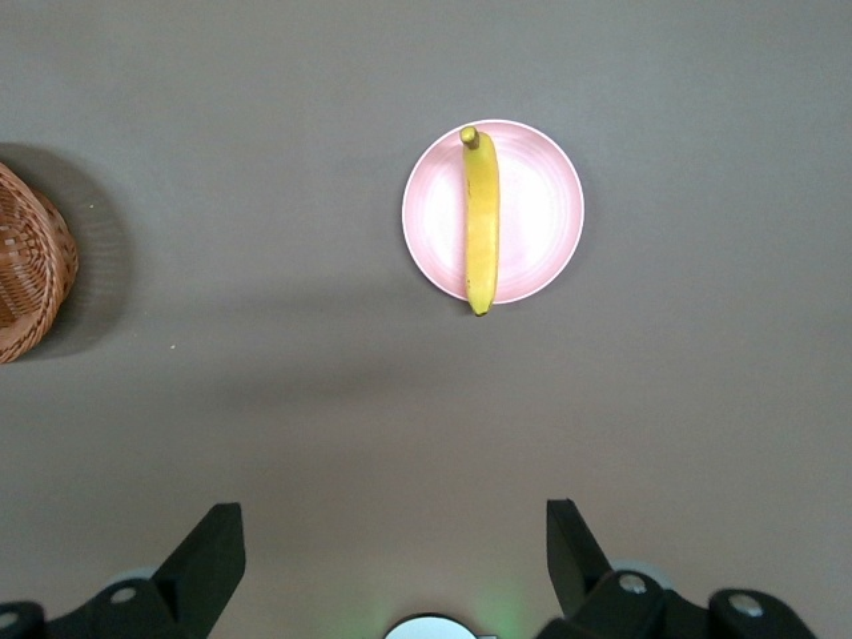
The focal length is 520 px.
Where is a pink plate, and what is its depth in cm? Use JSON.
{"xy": [539, 183], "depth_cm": 55.9}
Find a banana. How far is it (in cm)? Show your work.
Location: (481, 156)
Endpoints: (478, 130), (486, 312)
Size in the image = √((486 - 478)² + (312 - 130)²) = 182 px
Actual size ≈ 18.5 cm
Distance = focal length · actual size / size in the image = 520 · 18.5 / 182 = 52.9 cm
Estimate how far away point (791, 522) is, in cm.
64.5
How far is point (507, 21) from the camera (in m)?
0.53
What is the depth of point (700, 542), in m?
0.66
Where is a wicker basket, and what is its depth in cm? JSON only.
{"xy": [36, 242], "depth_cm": 56.9}
